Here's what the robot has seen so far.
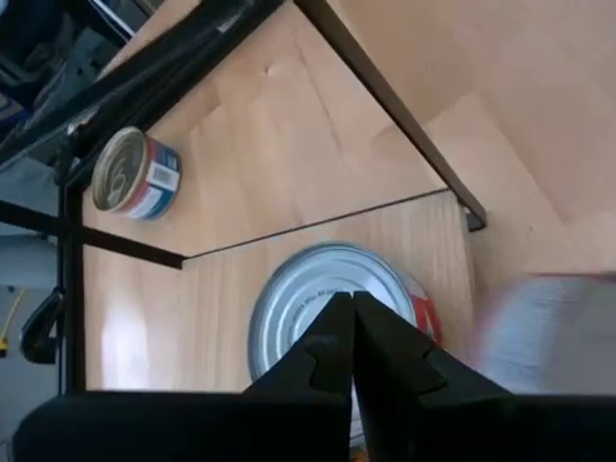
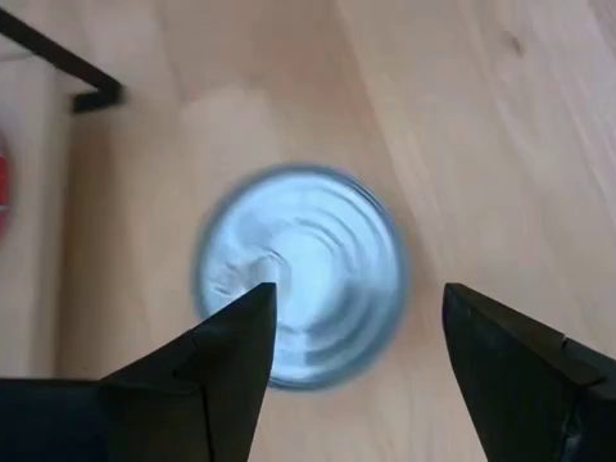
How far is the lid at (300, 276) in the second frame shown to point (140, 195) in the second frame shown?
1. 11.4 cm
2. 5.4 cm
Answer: 1
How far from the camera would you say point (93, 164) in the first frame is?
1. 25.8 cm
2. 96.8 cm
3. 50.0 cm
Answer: 3
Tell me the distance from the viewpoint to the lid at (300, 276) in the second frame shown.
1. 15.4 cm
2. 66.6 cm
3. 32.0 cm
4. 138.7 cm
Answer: 1
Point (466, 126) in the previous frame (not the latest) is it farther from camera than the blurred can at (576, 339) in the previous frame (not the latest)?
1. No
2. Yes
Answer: 2
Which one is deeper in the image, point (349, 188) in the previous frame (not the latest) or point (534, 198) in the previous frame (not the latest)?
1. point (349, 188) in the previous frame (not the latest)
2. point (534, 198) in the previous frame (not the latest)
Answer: 1
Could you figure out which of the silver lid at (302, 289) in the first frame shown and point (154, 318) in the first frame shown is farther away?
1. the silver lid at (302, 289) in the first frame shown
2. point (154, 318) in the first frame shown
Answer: 2
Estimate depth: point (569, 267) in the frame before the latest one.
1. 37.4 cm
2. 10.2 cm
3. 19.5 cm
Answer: 3
